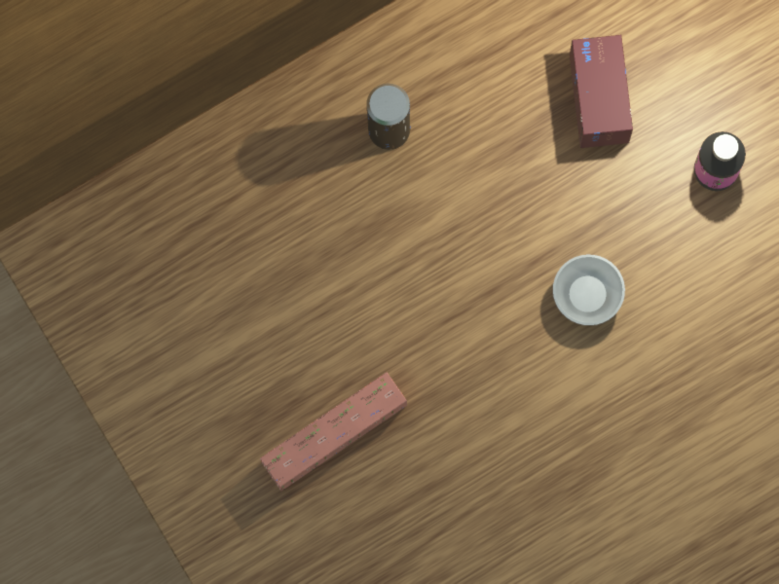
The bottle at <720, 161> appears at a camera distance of 11.8 ft.
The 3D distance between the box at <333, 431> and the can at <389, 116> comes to 1.3 ft.
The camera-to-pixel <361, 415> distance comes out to 11.8 ft.
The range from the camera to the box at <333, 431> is 11.8 ft.
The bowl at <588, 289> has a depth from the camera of 12.0 ft.
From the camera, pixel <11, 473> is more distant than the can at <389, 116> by 3.3 ft.
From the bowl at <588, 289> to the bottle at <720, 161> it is 0.8 ft.
